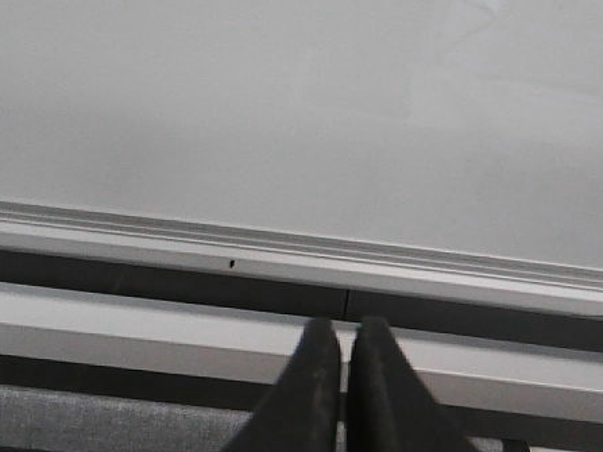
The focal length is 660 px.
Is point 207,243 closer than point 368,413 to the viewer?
No

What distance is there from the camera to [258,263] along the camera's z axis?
275 millimetres

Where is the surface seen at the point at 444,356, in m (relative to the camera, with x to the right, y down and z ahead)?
(0.063, 0.057, 0.294)

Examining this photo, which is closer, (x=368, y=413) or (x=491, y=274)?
(x=368, y=413)

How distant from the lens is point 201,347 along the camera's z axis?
29.0cm

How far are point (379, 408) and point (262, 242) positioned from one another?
0.192m

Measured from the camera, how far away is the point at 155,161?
0.286 meters

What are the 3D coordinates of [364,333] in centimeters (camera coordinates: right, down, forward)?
(1.0, 1.7, 10.6)

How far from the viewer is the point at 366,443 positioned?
0.283 feet

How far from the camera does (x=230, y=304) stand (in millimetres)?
297

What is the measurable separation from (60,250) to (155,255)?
0.128ft

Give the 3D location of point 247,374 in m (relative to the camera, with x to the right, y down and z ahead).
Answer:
(-0.023, 0.064, 0.297)

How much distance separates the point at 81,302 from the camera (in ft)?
0.971

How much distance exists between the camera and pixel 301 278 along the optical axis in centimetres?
27.7

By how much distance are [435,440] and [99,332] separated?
0.233 metres

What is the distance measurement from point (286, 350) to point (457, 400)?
83mm

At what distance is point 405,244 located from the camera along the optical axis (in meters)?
0.289

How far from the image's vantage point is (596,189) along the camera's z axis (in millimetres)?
267

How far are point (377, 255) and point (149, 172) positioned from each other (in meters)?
0.104

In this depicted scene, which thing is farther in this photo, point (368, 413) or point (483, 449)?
point (483, 449)

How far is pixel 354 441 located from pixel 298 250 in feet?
0.575
